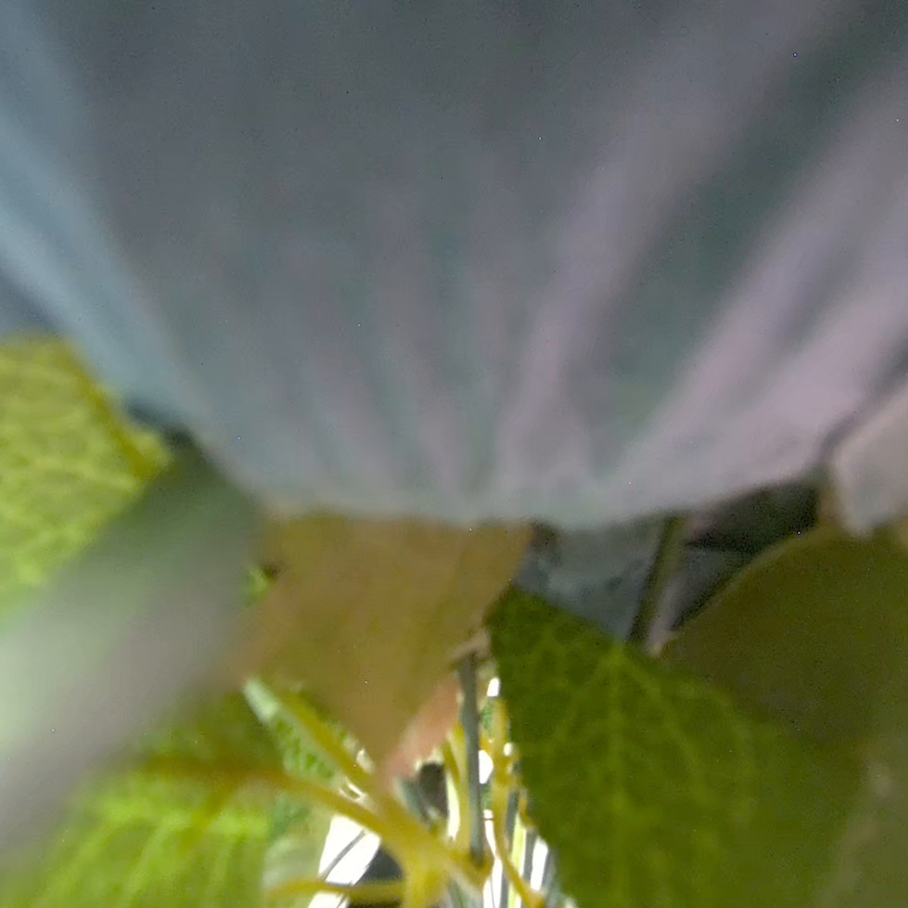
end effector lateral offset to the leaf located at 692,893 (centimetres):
2.0 to the right
